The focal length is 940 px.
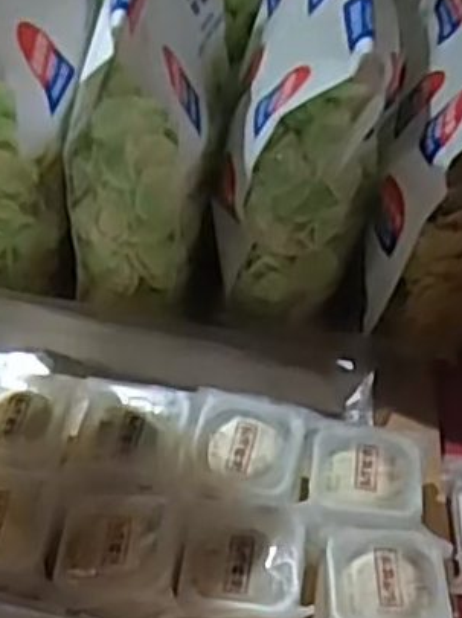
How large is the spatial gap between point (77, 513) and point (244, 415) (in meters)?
0.15

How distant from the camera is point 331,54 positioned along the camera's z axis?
68.7cm

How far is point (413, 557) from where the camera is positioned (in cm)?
63.1

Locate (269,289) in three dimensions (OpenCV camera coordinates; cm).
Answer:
(3.2, -1.6, 80.9)

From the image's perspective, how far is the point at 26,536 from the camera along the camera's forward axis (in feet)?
1.98

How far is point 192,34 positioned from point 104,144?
12.2 centimetres

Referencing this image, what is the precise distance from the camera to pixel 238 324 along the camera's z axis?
840 mm

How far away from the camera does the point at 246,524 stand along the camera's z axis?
0.64 meters

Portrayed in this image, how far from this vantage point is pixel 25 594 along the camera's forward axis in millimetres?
582

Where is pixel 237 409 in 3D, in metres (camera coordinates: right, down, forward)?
(0.005, 0.076, 0.707)

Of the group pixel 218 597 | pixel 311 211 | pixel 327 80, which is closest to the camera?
pixel 218 597

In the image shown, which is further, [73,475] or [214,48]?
[214,48]

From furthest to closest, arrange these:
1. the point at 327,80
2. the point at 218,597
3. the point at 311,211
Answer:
the point at 311,211 > the point at 327,80 > the point at 218,597

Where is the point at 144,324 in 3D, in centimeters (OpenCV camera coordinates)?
(-7.5, 1.4, 81.2)

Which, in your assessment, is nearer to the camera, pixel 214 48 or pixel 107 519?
pixel 107 519

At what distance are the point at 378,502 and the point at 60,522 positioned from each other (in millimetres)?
224

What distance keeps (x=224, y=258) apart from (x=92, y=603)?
0.34 m

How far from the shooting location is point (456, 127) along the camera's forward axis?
69.0cm

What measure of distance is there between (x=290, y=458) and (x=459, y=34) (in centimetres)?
37.1

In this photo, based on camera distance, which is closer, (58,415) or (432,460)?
(58,415)

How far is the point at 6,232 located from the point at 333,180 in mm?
267

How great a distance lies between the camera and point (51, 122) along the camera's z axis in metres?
0.71

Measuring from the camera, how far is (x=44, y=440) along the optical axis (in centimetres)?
66.4
